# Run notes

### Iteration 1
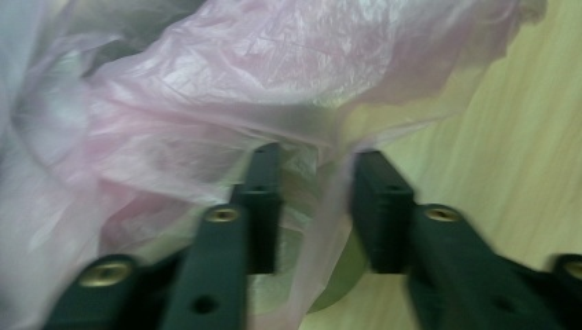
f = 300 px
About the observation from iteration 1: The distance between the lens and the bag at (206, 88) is 134mm.

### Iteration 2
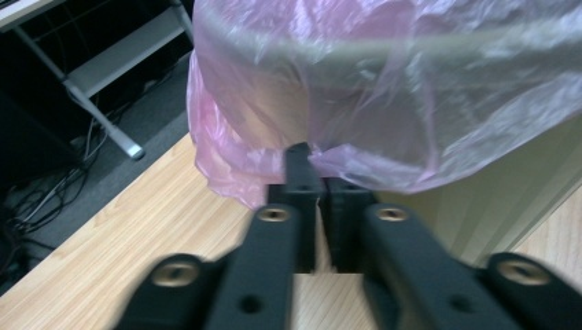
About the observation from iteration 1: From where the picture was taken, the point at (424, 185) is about 288mm away.
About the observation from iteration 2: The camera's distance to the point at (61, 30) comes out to 1501mm.
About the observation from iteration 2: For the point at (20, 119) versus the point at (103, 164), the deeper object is the point at (103, 164).
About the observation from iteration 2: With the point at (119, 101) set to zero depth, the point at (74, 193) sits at -400mm.
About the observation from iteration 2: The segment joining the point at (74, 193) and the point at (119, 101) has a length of 675mm.
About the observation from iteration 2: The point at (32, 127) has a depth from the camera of 1213mm.
